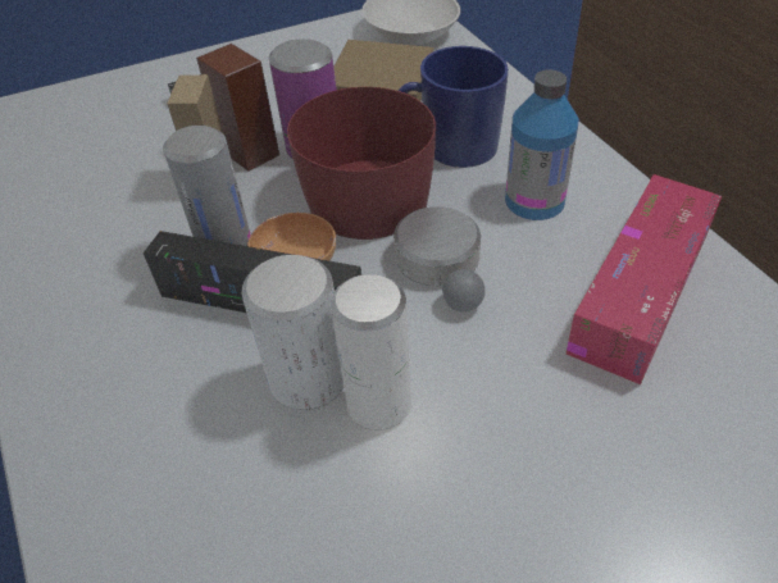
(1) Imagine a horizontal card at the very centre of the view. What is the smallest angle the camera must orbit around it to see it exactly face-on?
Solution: 43°
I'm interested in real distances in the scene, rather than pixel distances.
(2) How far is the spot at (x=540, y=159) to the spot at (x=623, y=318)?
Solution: 20 cm
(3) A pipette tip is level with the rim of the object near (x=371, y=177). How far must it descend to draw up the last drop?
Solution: 9 cm
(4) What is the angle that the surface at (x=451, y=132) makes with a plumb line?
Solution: 3°
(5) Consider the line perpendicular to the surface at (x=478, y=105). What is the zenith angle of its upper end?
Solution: 88°
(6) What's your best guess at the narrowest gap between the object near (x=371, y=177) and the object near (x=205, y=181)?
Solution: 6 cm
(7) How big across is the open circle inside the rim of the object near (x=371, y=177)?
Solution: 14 cm
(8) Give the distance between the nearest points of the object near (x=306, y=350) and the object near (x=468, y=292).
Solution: 11 cm
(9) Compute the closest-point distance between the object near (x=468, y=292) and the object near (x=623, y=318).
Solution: 9 cm
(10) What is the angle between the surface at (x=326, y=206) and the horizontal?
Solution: 84°
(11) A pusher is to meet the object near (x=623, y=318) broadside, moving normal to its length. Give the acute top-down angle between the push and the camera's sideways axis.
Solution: 35°
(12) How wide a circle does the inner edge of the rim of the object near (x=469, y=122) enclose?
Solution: 9 cm
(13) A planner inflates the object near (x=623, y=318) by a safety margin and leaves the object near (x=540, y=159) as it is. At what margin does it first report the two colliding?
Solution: 8 cm
